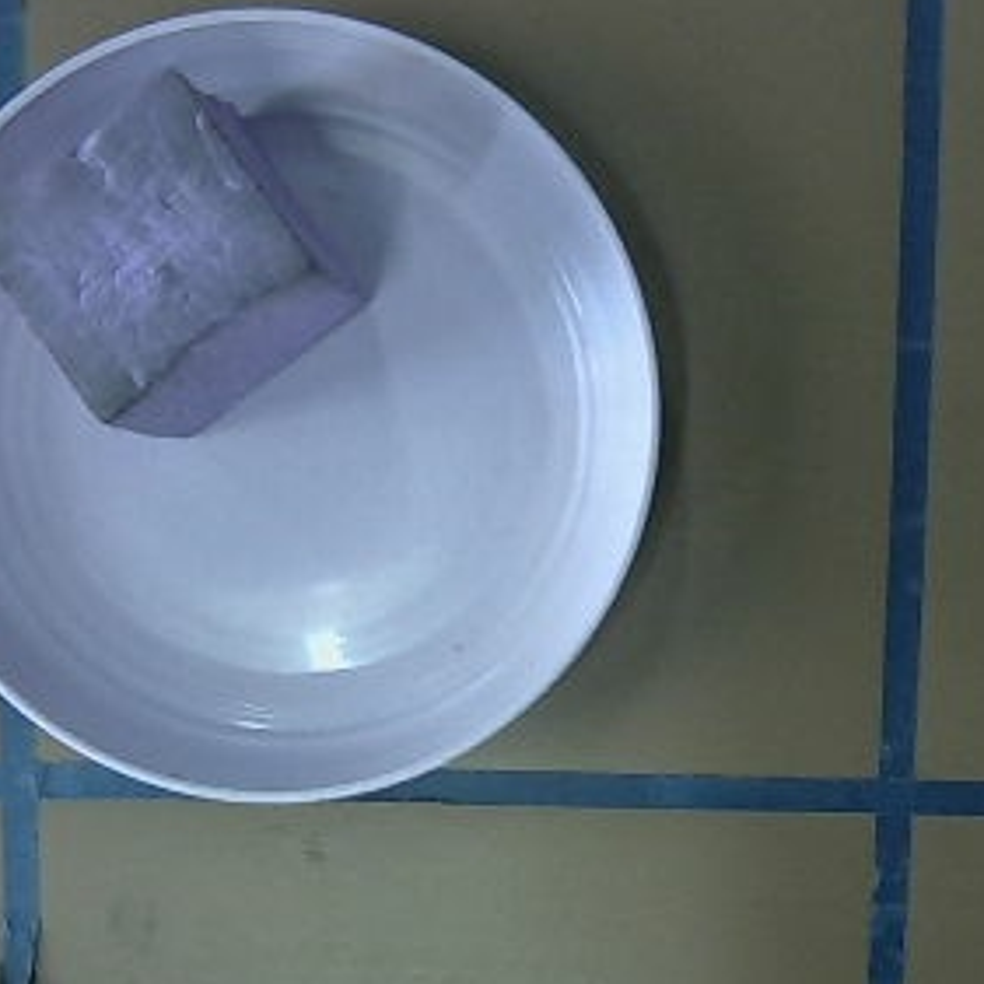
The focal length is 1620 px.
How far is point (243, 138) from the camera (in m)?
0.396
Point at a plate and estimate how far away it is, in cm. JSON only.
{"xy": [299, 600], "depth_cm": 43.6}
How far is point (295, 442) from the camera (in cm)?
43.2
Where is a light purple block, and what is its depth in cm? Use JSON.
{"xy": [159, 257], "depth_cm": 39.1}
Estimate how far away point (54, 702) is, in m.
0.421
